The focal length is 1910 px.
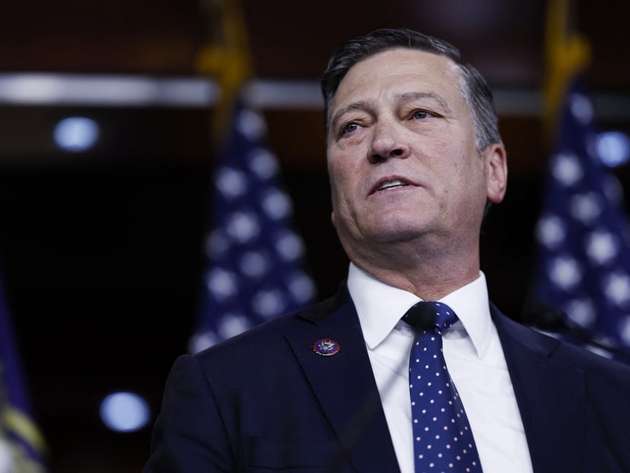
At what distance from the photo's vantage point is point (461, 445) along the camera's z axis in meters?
2.82

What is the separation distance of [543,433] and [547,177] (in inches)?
204

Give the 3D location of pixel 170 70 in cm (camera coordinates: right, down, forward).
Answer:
(-66, -76, 875)

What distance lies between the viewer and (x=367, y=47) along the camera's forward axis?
3679mm

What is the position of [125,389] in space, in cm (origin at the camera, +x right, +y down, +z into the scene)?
(-131, 106, 1325)

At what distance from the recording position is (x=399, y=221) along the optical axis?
10.4 feet

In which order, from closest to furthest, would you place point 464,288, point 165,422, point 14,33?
point 165,422 < point 464,288 < point 14,33

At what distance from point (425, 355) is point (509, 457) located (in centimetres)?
21

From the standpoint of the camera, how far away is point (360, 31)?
8.84m

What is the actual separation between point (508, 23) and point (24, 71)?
2314mm

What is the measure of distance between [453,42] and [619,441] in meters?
6.15

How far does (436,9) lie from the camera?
8.89 metres

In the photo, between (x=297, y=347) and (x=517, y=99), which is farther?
(x=517, y=99)

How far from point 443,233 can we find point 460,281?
15 centimetres

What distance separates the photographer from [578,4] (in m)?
9.12

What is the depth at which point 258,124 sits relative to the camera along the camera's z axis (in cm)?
745

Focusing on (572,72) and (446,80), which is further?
(572,72)

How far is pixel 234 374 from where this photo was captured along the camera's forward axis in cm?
295

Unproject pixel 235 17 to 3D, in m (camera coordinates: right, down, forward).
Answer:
(-0.32, -0.88, 7.72)

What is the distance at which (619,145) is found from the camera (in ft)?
31.8

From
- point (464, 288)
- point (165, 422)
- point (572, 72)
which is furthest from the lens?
point (572, 72)

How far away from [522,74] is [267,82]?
122cm
